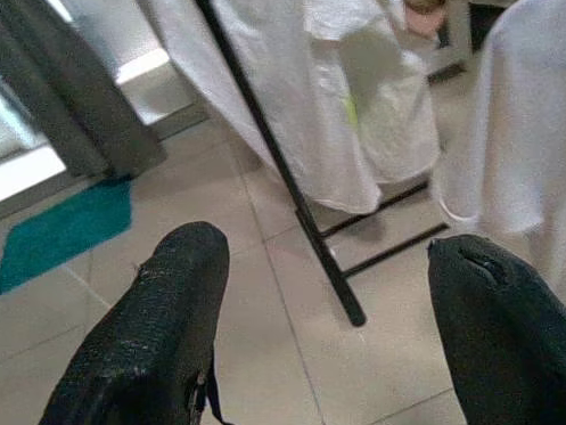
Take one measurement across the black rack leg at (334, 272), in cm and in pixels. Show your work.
Real size ≈ 26.0 cm
Edge pixels: (304, 214), (361, 325)
Size in the image = √((361 - 304)² + (325 - 214)²) = 125 px
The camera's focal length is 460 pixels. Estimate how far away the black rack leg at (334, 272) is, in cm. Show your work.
Distance from the camera = focal length · real size / size in the image = 460 · 26.0 / 125 = 95.7 cm
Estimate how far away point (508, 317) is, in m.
0.069
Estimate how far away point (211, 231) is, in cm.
9.6
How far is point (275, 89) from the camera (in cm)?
76.7
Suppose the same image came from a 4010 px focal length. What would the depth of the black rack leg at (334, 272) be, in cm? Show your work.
Distance from the camera = focal length · real size / size in the image = 4010 · 26.0 / 125 = 834.1 cm
